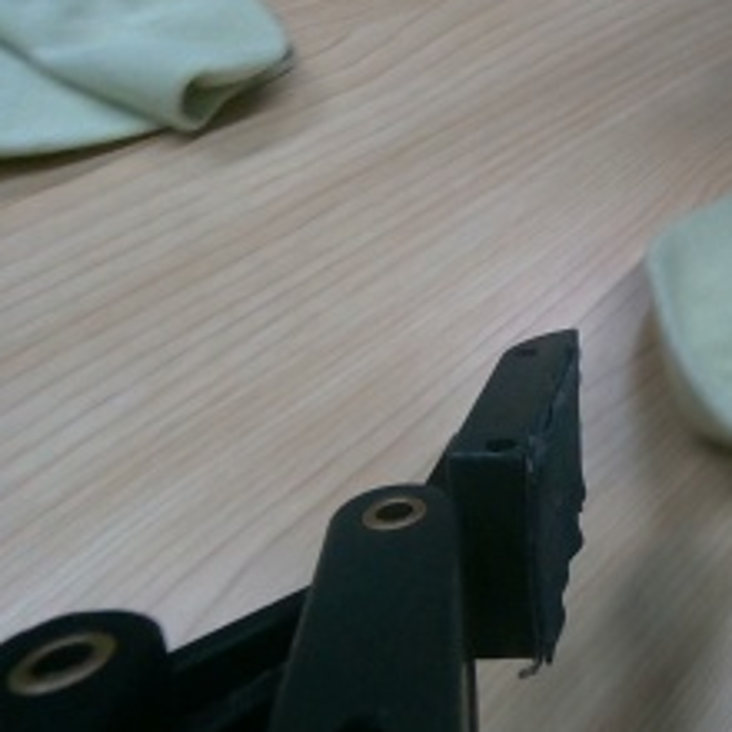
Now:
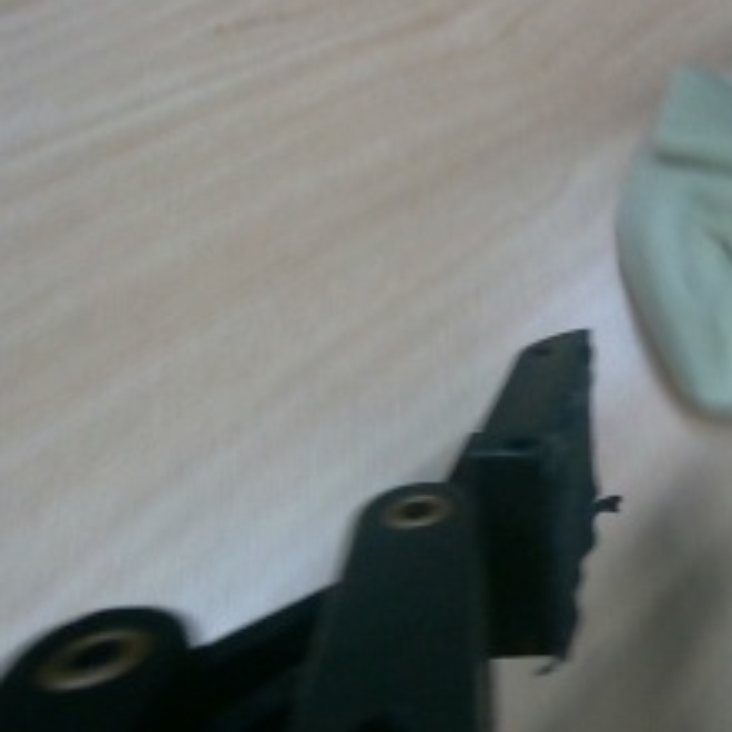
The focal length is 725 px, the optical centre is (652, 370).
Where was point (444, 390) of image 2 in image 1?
[215, 156]
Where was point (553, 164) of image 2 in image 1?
[338, 29]
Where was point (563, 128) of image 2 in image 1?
[351, 8]
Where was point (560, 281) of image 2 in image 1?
[327, 98]
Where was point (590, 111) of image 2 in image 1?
out of view
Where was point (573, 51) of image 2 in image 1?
out of view
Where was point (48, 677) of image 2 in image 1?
on the gripper
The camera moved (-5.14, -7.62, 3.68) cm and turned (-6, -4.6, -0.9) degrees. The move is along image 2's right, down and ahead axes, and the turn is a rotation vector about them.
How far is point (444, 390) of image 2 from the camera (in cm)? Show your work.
Same point in image 1: (215, 156)
Lens distortion: small
With the camera's turn undone = (215, 156) rotated by (6, 4.6, 0.9) degrees = (281, 76)
Shift in y = 76 − 390 = -314 px
Pixels from centre = 76 − 370 = -294 px
Depth = (focal length × move down − pixels from centre × move ahead) ÷ shift = (725 × (-7.62) − (-294) × 3.68) ÷ (-314) = (-5524.5 − (-1081.92)) ÷ (-314) = -4442.58 ÷ (-314) = 14.1 cm
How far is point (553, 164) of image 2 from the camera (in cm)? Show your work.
Same point in image 1: (338, 29)
Lens distortion: small
With the camera's turn undone = (338, 29) rotated by (6, 4.6, 0.9) degrees = (395, -61)
Shift in y = -61 − 164 = -225 px
Pixels from centre = -61 − 370 = -431 px
Depth = (focal length × move down − pixels from centre × move ahead) ÷ shift = (725 × (-7.62) − (-431) × 3.68) ÷ (-225) = (-5524.5 − (-1586.08)) ÷ (-225) = -3938.42 ÷ (-225) = 17.5 cm
